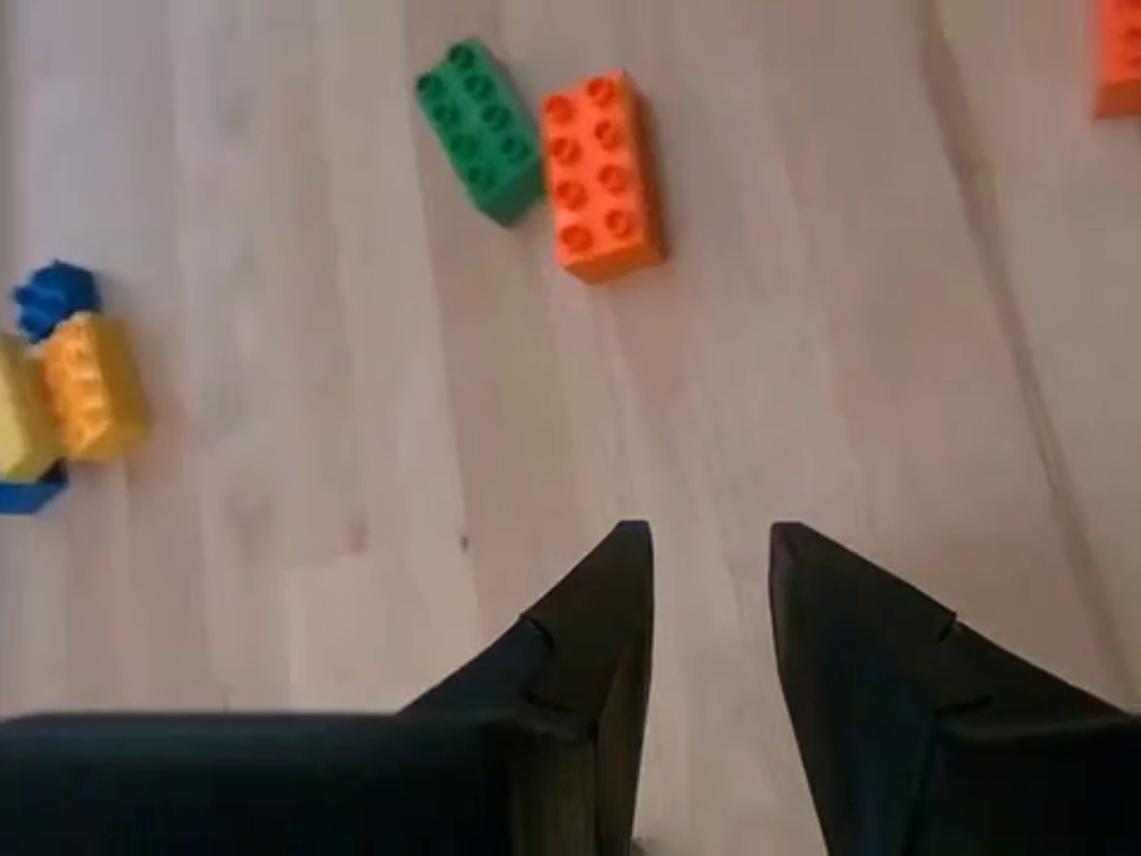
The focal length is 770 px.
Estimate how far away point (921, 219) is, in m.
0.229
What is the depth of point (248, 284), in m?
0.342
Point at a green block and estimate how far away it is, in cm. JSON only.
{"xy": [478, 127], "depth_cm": 27.7}
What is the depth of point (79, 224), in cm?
40.0
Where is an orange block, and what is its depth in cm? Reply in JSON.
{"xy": [600, 174], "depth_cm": 25.1}
